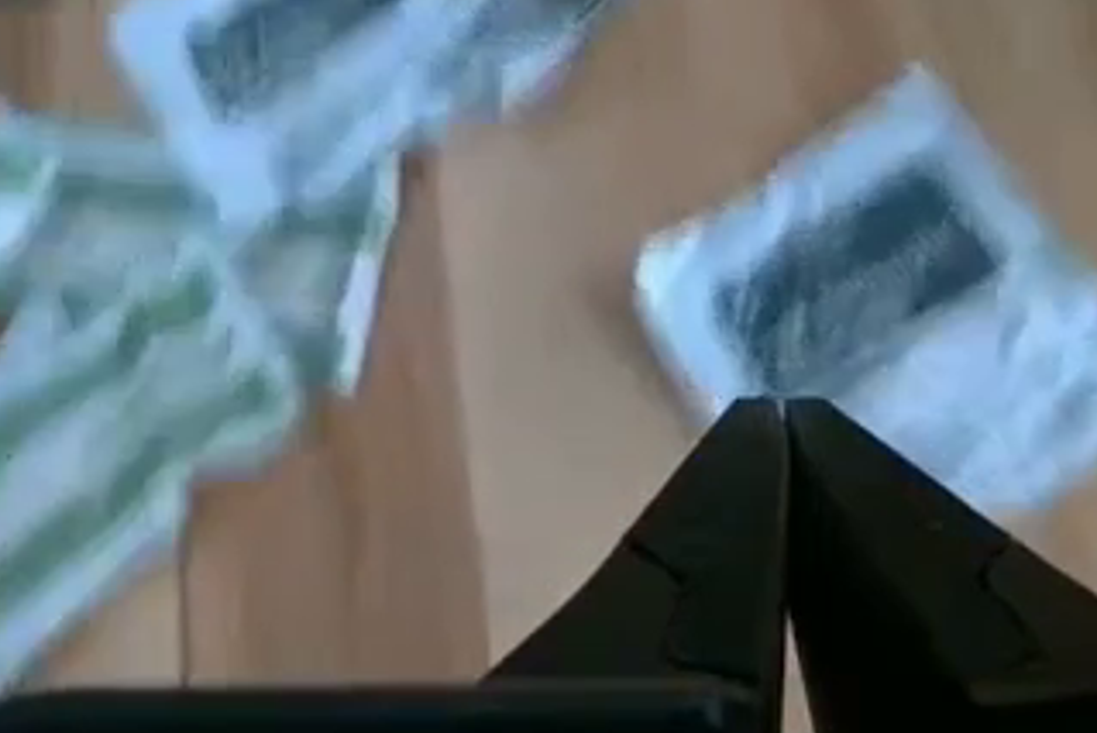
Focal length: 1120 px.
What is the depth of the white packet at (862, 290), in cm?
15.2
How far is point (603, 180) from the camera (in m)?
0.167
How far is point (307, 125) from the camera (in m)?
0.180
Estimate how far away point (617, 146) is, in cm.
16.9
